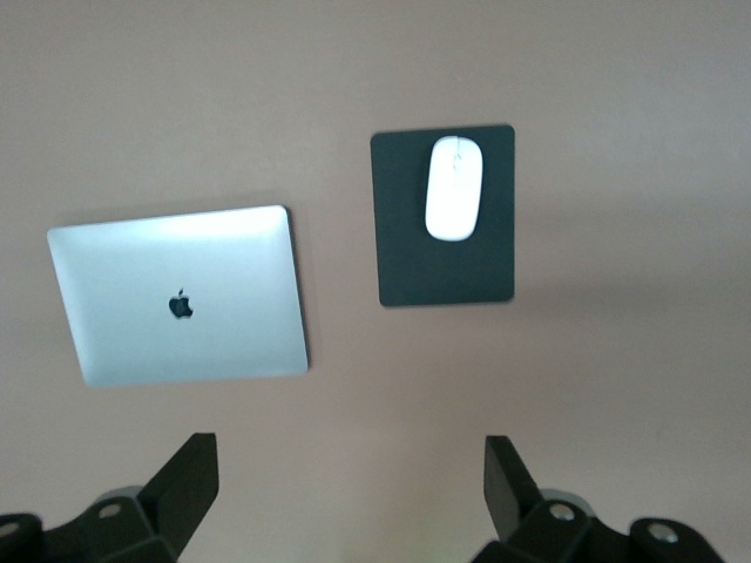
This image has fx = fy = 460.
### Measure the silver laptop for me, longest side. Roughly is fine.
Approximately 306 mm.

### Before I do anything, I need to know how wide the white mouse is. Roughly is fine.
Approximately 58 mm.

### Work out how long the white mouse is. Roughly is fine.
Approximately 115 mm.

### I'm curious how wide the silver laptop is. Roughly is fine.
Approximately 210 mm.

### Measure the straight-line distance from the white mouse at x=454, y=178 to the silver laptop at x=181, y=298. Roughly is fine.
Approximately 362 mm.

